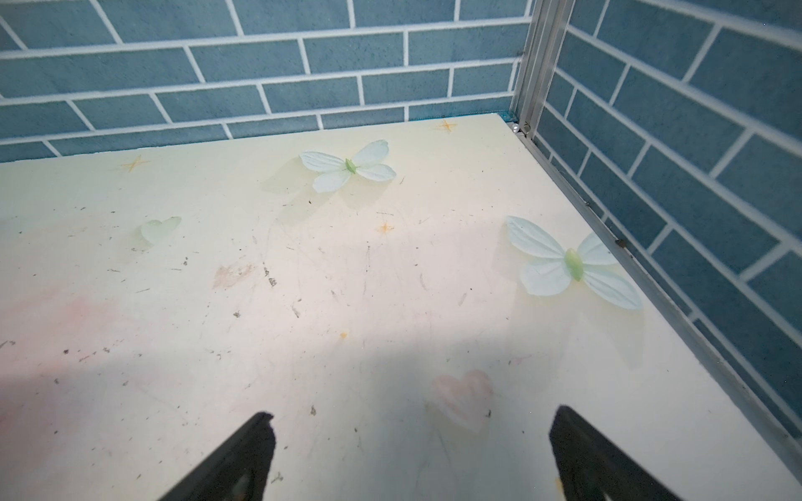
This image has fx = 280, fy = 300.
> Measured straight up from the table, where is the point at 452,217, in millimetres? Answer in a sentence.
It's 0 millimetres up.
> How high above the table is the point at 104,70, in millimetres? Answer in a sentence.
It's 69 millimetres up.
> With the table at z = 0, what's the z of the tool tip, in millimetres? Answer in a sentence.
The drop is 74 millimetres.
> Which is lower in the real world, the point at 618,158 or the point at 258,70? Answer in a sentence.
It's the point at 618,158.
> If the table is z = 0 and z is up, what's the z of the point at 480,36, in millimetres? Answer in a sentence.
Its height is 80 millimetres.
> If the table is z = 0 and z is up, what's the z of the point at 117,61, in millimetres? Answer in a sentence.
Its height is 77 millimetres.
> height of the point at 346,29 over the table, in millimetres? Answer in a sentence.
Its height is 93 millimetres.
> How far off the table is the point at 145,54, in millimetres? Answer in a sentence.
Its height is 81 millimetres.
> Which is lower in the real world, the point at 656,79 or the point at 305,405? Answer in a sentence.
The point at 305,405 is lower.
